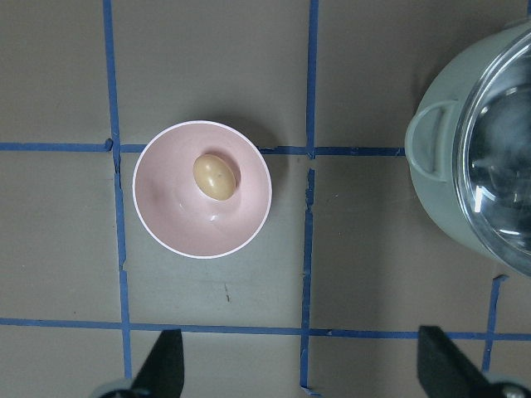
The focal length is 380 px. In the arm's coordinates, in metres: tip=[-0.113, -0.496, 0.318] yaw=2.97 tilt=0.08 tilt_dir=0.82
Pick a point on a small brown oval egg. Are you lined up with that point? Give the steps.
Small brown oval egg: pixel (212, 173)
Going straight down, the gripper lands at: (288, 202)
Offset right in the picture ≈ -0.087 m
Offset up in the picture ≈ 0.040 m
Picture right, in the arm's axes = (cos(yaw), sin(yaw)) = (cos(2.97), sin(2.97)) = (-0.985, 0.171)
Picture up, in the arm's axes = (-sin(yaw), cos(yaw)) = (-0.171, -0.985)
Move = offset right · picture right + offset up · picture up = -0.087 · (-0.985, 0.171) + 0.040 · (-0.171, -0.985) = (0.079, -0.054) m
Goal = tip + move = (-0.113, -0.496) + (0.079, -0.054) = (-0.034, -0.550) m
Length of the move = √(0.079² + (-0.054)²) = 0.096 m
Lined up (within 0.02 m)? 0.096 ≥ 0.02, so no
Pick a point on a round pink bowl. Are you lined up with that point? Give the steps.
Round pink bowl: pixel (196, 225)
Going straight down, the gripper lands at: (288, 202)
Offset right in the picture ≈ -0.113 m
Offset up in the picture ≈ -0.027 m
Picture right, in the arm's axes = (cos(yaw), sin(yaw)) = (cos(2.97), sin(2.97)) = (-0.985, 0.171)
Picture up, in the arm's axes = (-sin(yaw), cos(yaw)) = (-0.171, -0.985)
Move = offset right · picture right + offset up · picture up = -0.113 · (-0.985, 0.171) + (-0.027) · (-0.171, -0.985) = (0.116, 0.007) m
Goal = tip + move = (-0.113, -0.496) + (0.116, 0.007) = (0.003, -0.489) m
Length of the move = √(0.116² + 0.007²) = 0.116 m
Lined up (within 0.02 m)? 0.116 ≥ 0.02, so no
